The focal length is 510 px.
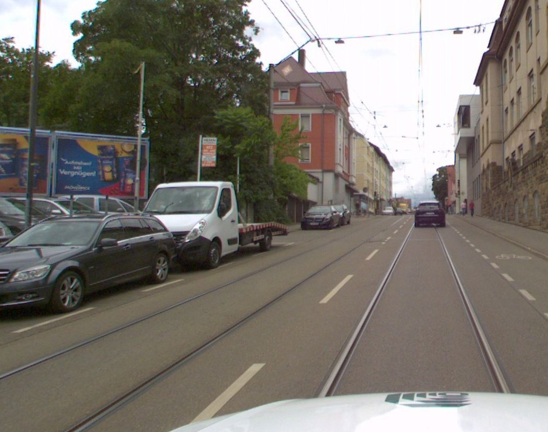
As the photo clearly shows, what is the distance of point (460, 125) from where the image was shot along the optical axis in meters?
56.1

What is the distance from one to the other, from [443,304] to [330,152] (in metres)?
45.3

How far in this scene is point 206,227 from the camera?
525 inches

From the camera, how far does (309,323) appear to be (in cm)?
682

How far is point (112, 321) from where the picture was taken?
7.85 m

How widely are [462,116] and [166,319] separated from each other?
57.8 meters

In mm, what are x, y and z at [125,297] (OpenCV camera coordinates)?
(-2339, 1373, 9888)

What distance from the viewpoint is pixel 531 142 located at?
1142 inches

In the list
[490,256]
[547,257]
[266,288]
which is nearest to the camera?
[266,288]

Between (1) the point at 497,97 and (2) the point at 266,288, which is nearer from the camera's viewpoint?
(2) the point at 266,288

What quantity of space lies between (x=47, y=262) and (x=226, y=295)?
8.38ft

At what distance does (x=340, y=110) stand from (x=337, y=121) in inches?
51.5

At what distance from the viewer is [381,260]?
13412 mm

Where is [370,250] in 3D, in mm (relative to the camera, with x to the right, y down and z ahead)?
(3202, 1121, 16469)

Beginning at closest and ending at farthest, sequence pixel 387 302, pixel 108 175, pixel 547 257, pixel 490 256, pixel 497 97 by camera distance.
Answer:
pixel 387 302, pixel 547 257, pixel 490 256, pixel 108 175, pixel 497 97

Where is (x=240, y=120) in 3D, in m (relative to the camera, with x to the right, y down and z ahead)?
(-1.40, -4.89, 27.73)

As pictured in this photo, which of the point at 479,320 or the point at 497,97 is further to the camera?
the point at 497,97

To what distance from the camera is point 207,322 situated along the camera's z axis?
7.19 metres

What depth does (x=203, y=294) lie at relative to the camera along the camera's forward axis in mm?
9564

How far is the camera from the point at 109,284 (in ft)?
33.5

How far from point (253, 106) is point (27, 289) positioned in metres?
25.3

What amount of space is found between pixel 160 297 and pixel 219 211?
4.62m

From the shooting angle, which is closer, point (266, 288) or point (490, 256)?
point (266, 288)
